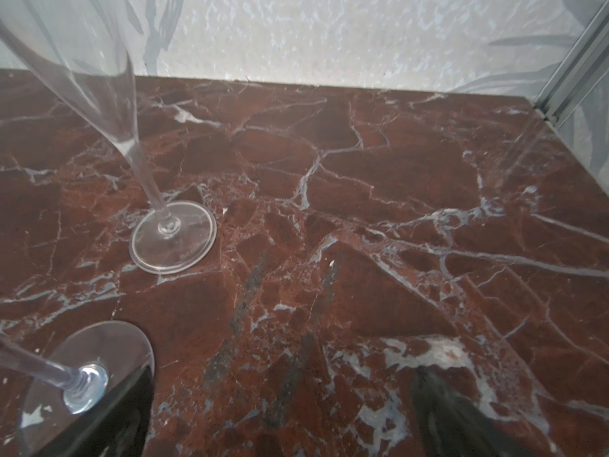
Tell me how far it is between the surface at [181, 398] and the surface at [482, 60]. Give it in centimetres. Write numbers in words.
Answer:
fifty centimetres
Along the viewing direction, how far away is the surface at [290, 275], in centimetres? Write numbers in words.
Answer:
nineteen centimetres
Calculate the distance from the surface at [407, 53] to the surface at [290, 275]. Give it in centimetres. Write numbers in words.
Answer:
thirty-six centimetres
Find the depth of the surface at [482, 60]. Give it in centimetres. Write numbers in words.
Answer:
thirty-nine centimetres
